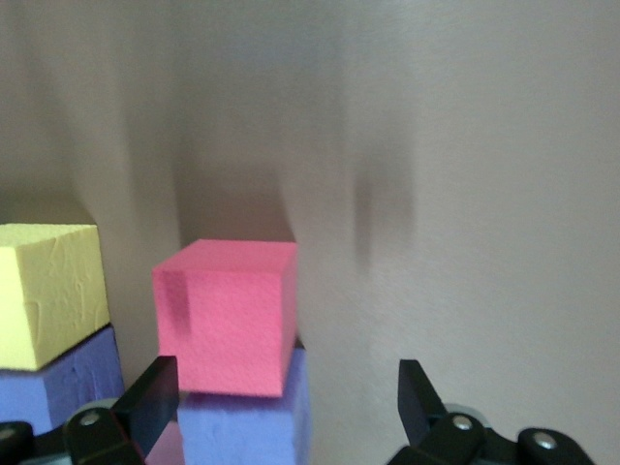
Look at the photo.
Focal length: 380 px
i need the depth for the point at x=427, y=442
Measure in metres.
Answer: 0.093 m.
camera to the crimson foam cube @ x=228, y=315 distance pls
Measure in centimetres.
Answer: 16.2 cm.
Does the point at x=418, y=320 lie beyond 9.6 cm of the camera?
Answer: Yep.
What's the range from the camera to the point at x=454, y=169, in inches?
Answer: 8.0 in.
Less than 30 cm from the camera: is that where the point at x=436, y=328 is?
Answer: Yep.
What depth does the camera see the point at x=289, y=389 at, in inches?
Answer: 7.5 in.
